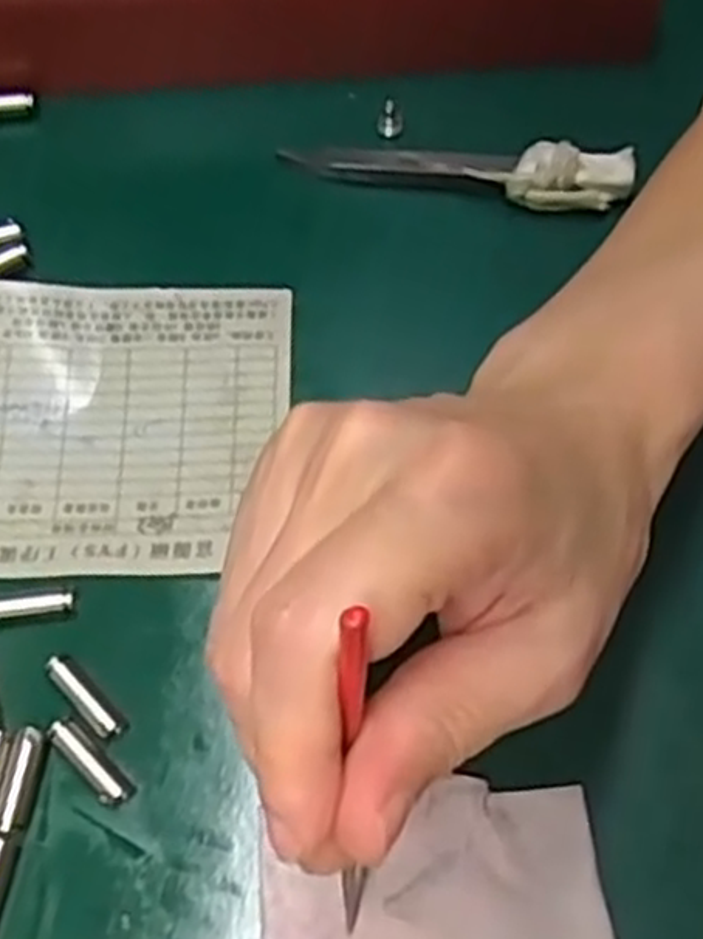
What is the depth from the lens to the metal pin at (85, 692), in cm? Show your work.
Edges: (50, 656), (118, 736)
Physical size across the view ~ 2.6 cm
Size in pixels = sqrt((118 - 50)**2 + (736 - 656)**2) = 105 px
Focal length ~ 1100 px
Depth = focal length * physical size / size in pixels = 1100 * 2.6 / 105 = 27.2 cm
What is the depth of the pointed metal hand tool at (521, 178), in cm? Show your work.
Edges: (277, 156), (637, 156)
Physical size across the view ~ 10.9 cm
Size in pixels = 637 - 277 = 360 px
Depth = focal length * physical size / size in pixels = 1100 * 10.9 / 360 = 33.3 cm
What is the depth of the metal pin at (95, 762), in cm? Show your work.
Edges: (54, 721), (125, 801)
Physical size across the view ~ 2.6 cm
Size in pixels = sqrt((125 - 54)**2 + (801 - 721)**2) = 107 px
Depth = focal length * physical size / size in pixels = 1100 * 2.6 / 107 = 26.7 cm
